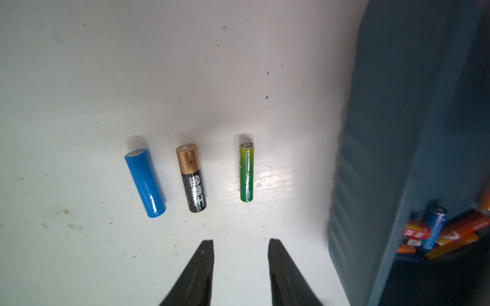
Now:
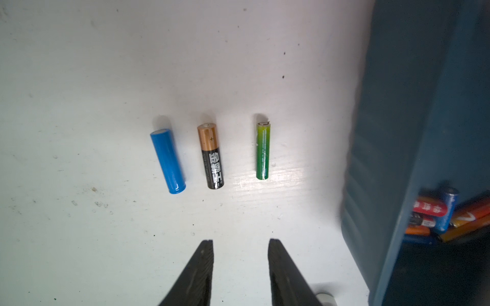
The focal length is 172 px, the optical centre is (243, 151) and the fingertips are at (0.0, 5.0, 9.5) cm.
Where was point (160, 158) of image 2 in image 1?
[137, 182]
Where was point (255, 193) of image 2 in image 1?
[240, 213]
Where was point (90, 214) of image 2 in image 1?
[63, 236]
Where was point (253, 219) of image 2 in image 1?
[238, 239]
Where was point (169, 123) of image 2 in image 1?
[146, 144]
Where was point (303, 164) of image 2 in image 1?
[288, 184]
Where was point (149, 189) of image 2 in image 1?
[126, 210]
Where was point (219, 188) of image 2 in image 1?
[201, 210]
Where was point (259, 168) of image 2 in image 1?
[243, 190]
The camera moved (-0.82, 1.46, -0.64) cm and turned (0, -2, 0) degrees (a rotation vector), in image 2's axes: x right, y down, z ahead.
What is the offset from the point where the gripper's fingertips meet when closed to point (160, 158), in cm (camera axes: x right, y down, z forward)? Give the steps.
Match in image 1: (137, 182)
Lens distortion: small, but non-square pixels can throw off triangulation
Estimated depth ≈ 12.8 cm
Right of the camera = (x - centre x) * depth / focal length = (160 - 243) * 12.8 / 172 = -6.2 cm
Down from the camera = (y - centre y) * depth / focal length = (158 - 151) * 12.8 / 172 = 0.5 cm
Offset = (right, down, depth) - fingertips = (-6.2, 0.5, 12.8) - (0.0, 5.0, 9.5) = (-6.2, -4.5, 3.3) cm
Between the fingers? no
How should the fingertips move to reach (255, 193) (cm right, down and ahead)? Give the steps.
Match in image 1: (240, 213)
Lens distortion: small
Corrected for the turn = (240, 213) rotated by (0, 2, 0) degrees = (246, 213)
Disparity in y = 213 - 193 = 20 px
Pixels from centre = 213 - 151 = 62 px
Depth = (focal length * move down - pixels from centre * move ahead) / disparity = (172 * 1.46 - 62 * (-0.64)) / 20 = (251.12 - (-39.68)) / 20 = 290.8 / 20 = 14.5 cm
Right of the camera ≈ 1.0 cm
Down from the camera ≈ 3.4 cm
Offset = (right, down, depth) - fingertips = (1.0, 3.4, 14.5) - (0.0, 5.0, 9.5) = (1.0, -1.6, 5.0) cm
Between the fingers? no
